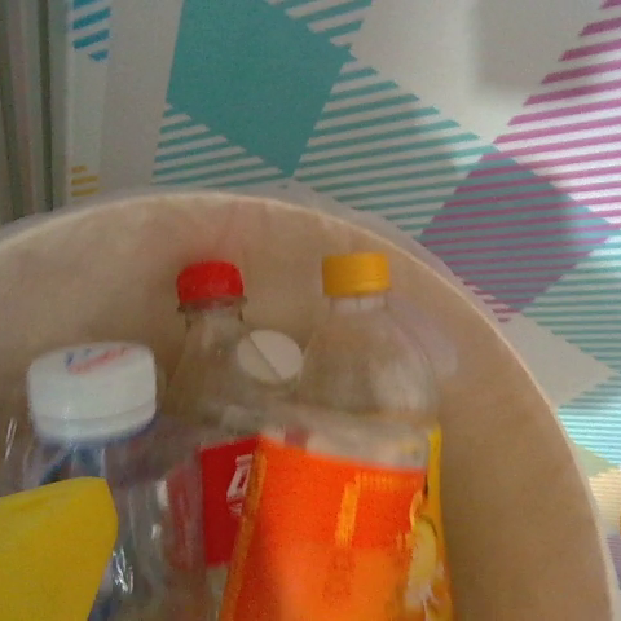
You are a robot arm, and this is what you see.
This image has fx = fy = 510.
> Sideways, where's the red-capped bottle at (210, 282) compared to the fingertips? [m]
left: 0.07
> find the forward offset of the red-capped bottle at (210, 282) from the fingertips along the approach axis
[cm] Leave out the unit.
15
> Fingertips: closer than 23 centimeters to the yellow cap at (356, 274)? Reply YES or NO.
YES
